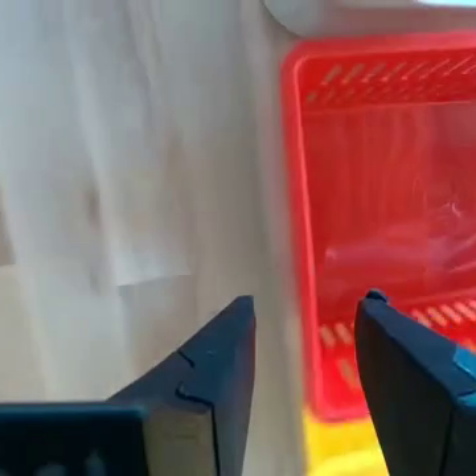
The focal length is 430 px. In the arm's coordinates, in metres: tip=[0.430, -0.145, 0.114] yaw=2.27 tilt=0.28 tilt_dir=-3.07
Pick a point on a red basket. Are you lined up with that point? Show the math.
Red basket: at (444, 198)
Spot straight below the gripper: (252, 247)
Gap right in the picture ≈ 0.101 m
Gap up in the picture ≈ 0.024 m
Picture right, in the arm's axes = (cos(yaw), sin(yaw)) = (cos(2.27), sin(2.27)) = (-0.644, 0.765)
Picture up, in the arm's axes = (-sin(yaw), cos(yaw)) = (-0.765, -0.644)
Move = gap right × picture right + gap up × picture up = 0.101 × (-0.644, 0.765) + 0.024 × (-0.765, -0.644) = (-0.083, 0.062) m
Target = tip + move = (0.430, -0.145) + (-0.083, 0.062) = (0.347, -0.083) m
Distance to move = √((-0.083)² + 0.062²) = 0.104 m
Lined up (within 0.02 m)? 0.104 ≥ 0.02, so no
